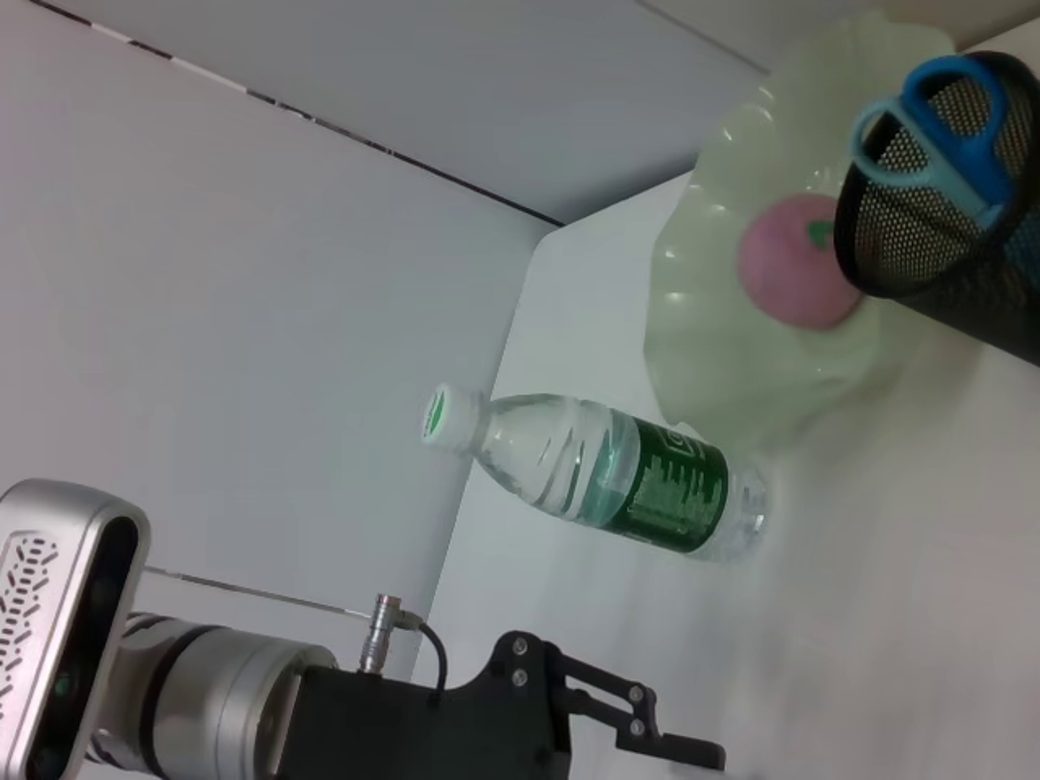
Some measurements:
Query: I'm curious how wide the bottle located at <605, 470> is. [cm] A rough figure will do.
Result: Approx. 6 centimeters
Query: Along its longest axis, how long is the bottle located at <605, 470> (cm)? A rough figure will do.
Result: Approx. 18 centimeters
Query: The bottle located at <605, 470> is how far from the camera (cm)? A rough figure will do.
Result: Approx. 46 centimeters
